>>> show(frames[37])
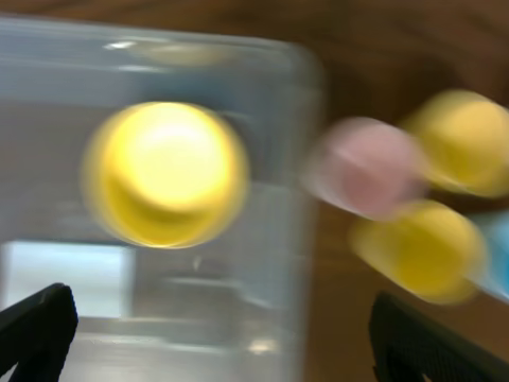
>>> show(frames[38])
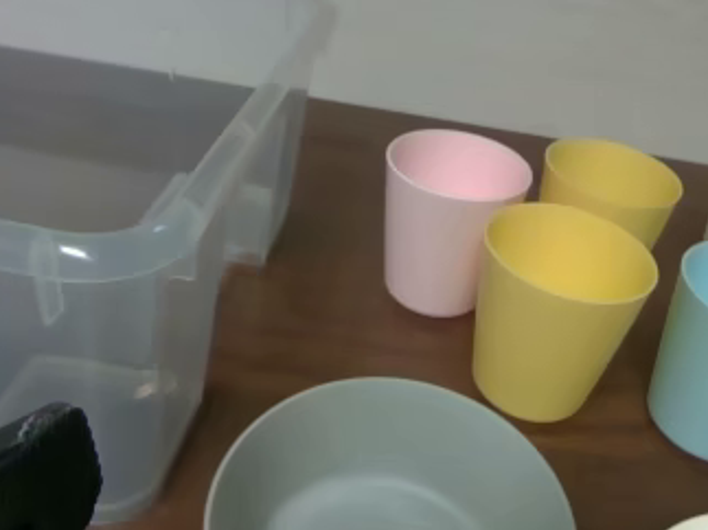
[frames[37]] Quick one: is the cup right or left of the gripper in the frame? left
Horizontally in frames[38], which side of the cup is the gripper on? left
